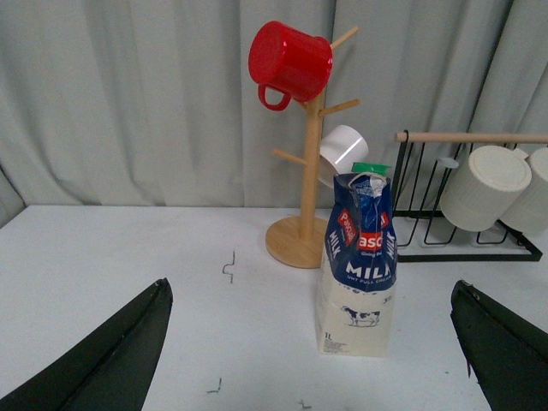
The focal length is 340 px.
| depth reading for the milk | 29.4 cm |
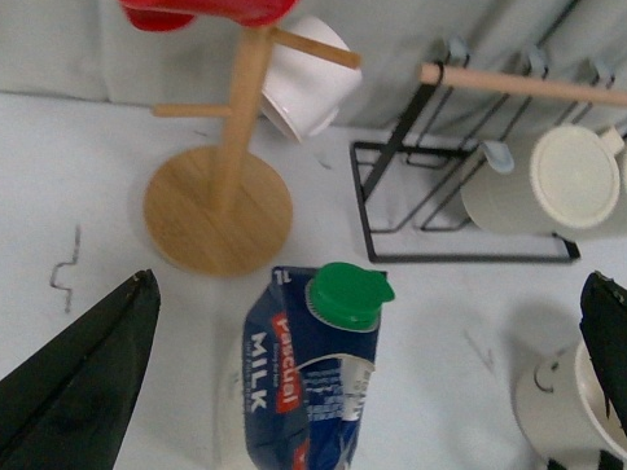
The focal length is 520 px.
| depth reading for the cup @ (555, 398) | 37.0 cm |
